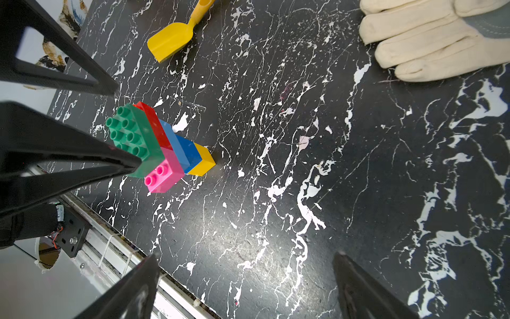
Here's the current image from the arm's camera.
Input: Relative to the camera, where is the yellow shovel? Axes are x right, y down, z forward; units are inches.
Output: -5.6, -8.9, 13.7
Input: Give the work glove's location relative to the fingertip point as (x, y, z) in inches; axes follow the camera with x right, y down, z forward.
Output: 8.3, -6.8, 4.1
